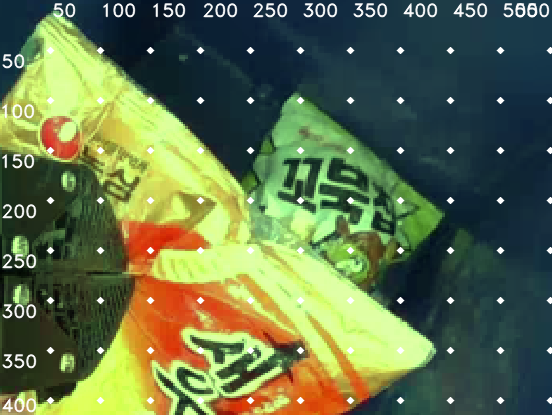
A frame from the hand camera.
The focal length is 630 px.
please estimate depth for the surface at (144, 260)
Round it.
12 centimetres
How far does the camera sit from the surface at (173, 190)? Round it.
12 centimetres
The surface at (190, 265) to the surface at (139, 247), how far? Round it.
1 centimetre
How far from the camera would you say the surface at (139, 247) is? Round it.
12 centimetres
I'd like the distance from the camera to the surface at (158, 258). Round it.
12 centimetres
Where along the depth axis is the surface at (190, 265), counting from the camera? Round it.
12 centimetres
